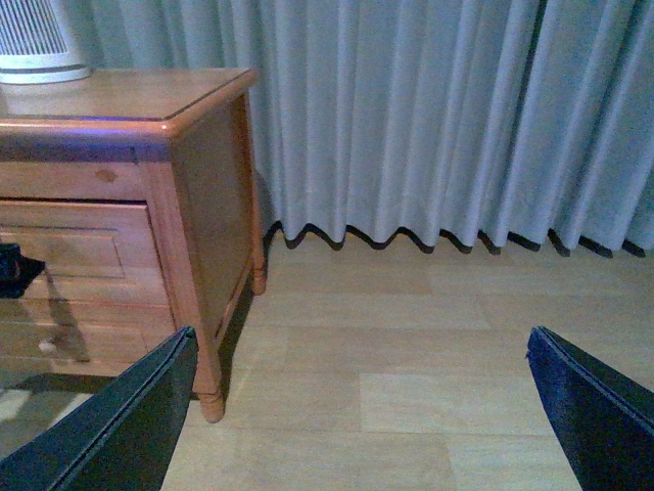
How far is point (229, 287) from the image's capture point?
0.731 meters

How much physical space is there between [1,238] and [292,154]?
650 mm

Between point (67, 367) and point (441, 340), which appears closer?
point (67, 367)

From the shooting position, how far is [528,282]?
1027mm

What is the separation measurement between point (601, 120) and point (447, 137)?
14.19 inches

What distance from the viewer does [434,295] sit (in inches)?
38.83

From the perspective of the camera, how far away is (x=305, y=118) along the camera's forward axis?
0.992m

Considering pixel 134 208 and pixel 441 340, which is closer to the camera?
pixel 134 208

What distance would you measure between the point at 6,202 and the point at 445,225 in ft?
3.213

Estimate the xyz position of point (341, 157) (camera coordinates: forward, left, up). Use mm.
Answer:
(1010, -36, 231)

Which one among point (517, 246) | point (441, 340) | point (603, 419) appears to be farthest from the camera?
point (517, 246)

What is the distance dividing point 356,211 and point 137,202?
0.726m

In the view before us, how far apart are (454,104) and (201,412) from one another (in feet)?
2.733

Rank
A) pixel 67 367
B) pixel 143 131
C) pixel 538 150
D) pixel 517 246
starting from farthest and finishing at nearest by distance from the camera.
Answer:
1. pixel 517 246
2. pixel 538 150
3. pixel 67 367
4. pixel 143 131

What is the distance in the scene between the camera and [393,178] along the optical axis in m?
1.054

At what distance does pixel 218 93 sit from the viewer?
1.825 ft

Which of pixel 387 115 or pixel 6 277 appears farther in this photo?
pixel 387 115

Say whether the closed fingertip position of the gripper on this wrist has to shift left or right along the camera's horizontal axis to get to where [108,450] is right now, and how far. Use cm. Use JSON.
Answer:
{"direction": "left", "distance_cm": 4.4}

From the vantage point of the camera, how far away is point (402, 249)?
1.166m

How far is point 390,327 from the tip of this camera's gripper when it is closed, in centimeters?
81.9

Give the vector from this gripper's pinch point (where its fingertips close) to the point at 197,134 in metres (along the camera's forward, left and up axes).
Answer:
(0.422, 0.175, 0.171)

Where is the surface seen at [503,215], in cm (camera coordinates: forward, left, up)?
(108.1, -46.9, 9.3)

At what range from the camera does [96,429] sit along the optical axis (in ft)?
0.216

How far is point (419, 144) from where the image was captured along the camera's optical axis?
1.017 metres

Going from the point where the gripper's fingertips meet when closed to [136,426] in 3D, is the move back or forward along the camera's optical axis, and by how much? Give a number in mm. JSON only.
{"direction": "back", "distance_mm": 27}

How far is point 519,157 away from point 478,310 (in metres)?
0.391

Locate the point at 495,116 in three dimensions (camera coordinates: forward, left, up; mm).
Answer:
(934, -387, 310)
